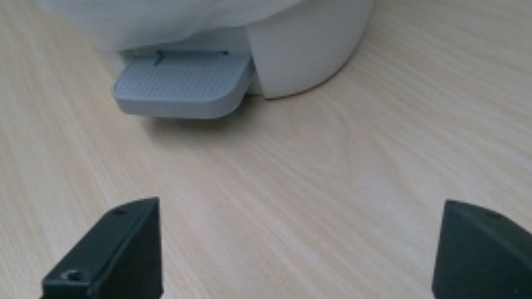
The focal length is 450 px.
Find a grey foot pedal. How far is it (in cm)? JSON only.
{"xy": [181, 84], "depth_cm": 21.4}
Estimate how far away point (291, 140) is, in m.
0.218
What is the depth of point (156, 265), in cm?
9.9
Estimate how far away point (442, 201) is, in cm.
18.2
